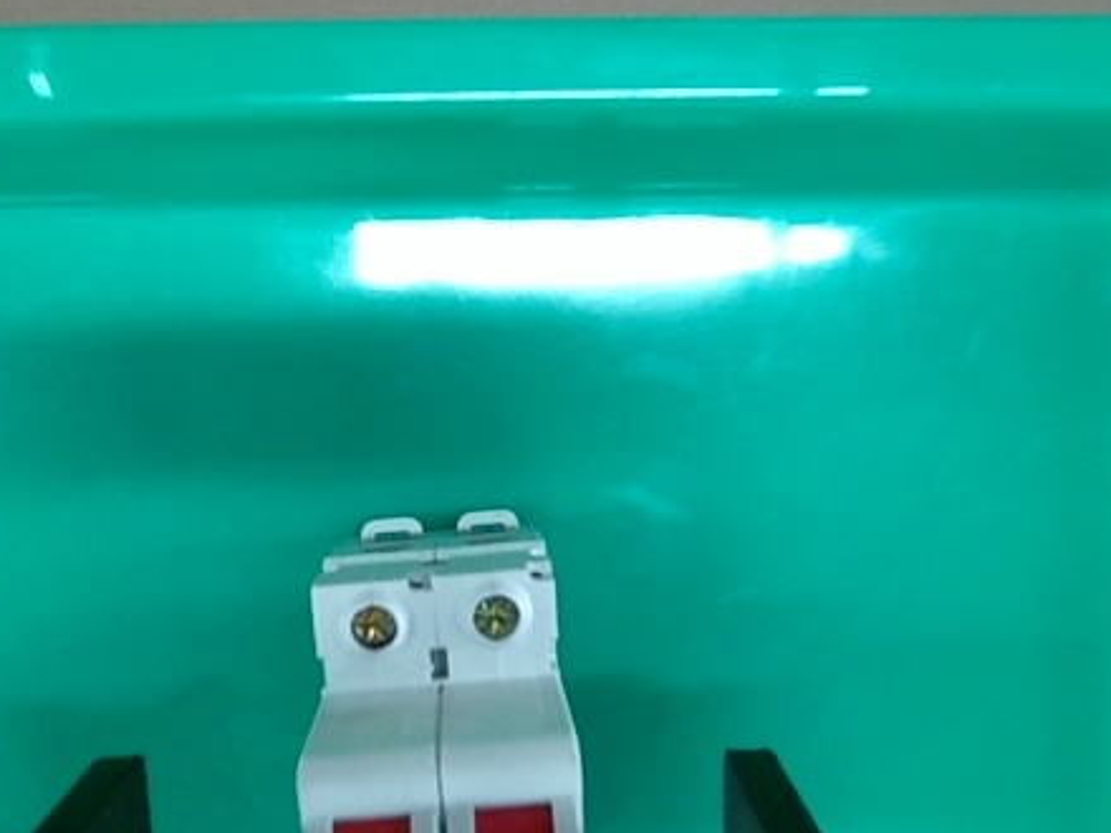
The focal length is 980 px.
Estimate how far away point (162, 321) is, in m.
0.18
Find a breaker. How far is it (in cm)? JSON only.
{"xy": [440, 803], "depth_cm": 13.3}
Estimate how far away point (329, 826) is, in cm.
13.3
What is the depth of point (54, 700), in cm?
18.7
